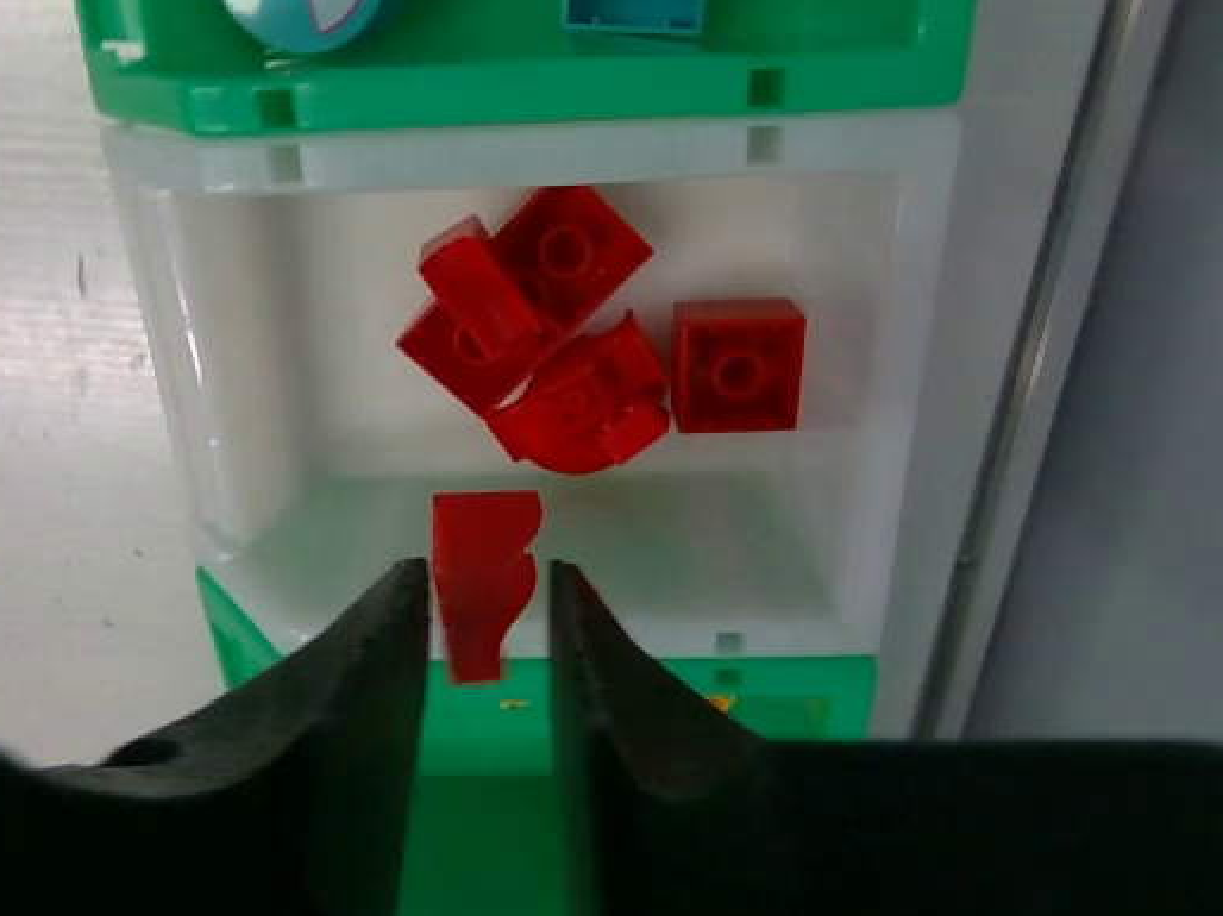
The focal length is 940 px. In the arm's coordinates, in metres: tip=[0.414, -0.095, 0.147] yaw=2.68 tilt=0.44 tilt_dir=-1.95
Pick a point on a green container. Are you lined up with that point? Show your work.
Green container: at (841, 8)
Going straight down, the gripper lands at: (490, 547)
Error right in the picture ≈ 0.070 m
Error up in the picture ≈ 0.085 m
Picture right, in the arm's axes = (cos(yaw), sin(yaw)) = (cos(2.68), sin(2.68)) = (-0.895, 0.445)
Picture up, in the arm's axes = (-sin(yaw), cos(yaw)) = (-0.445, -0.895)
Move = error right * picture right + error up * picture up = 0.070 * (-0.895, 0.445) + 0.085 * (-0.445, -0.895) = (-0.100, -0.045) m
Goal = tip + move = (0.414, -0.095) + (-0.100, -0.045) = (0.314, -0.140) m
Distance to move = sqrt((-0.100)^2 + (-0.045)^2) = 0.110 m
Lined up (within 0.02 m)? 0.110 >= 0.02, so no
